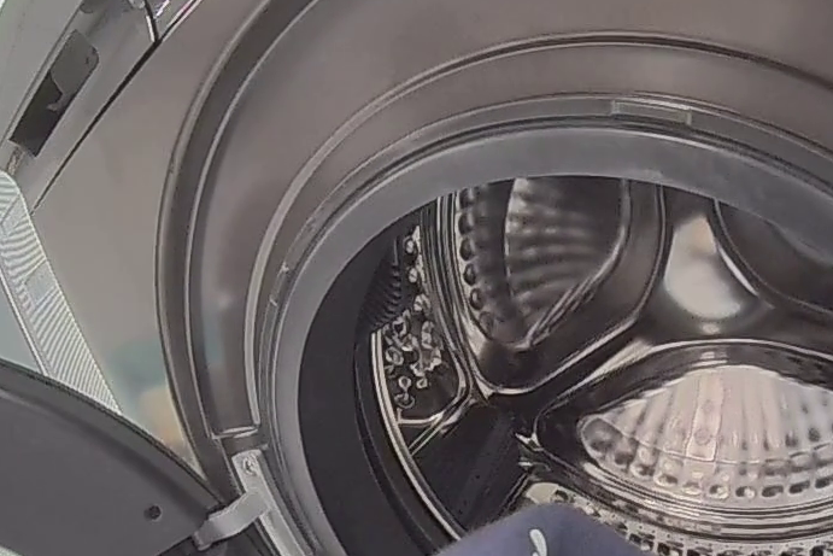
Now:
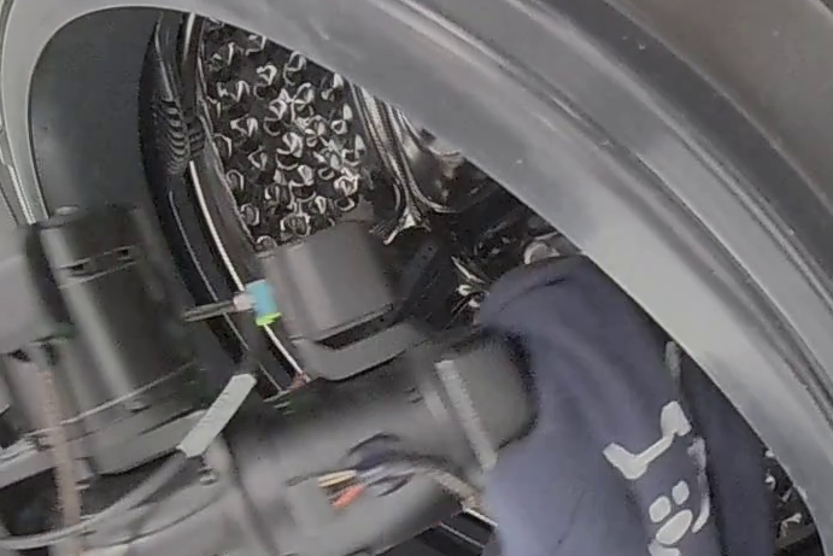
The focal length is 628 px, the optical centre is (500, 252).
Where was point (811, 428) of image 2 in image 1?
out of view
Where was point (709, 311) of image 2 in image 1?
out of view
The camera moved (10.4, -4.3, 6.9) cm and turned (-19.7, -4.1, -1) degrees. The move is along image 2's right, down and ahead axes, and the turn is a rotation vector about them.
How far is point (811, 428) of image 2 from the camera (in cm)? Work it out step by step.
Match in image 1: out of view, so can't triangulate
Depth ≈ 6.4 cm
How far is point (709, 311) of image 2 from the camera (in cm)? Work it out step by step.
Match in image 1: out of view, so can't triangulate
Depth ≈ 6.0 cm
